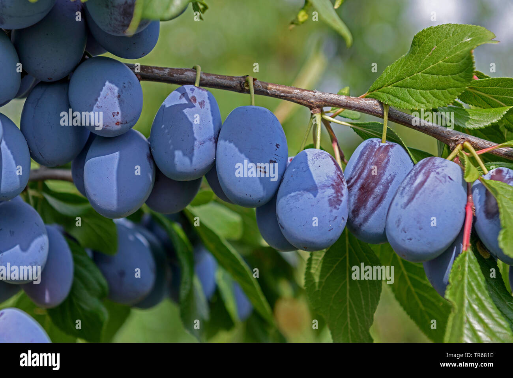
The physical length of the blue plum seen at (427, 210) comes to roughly 4.5 centimetres.
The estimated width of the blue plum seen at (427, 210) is 3.1 centimetres.
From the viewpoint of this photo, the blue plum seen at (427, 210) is 28.7 centimetres away.
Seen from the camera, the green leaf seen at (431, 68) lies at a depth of 31.3 centimetres.
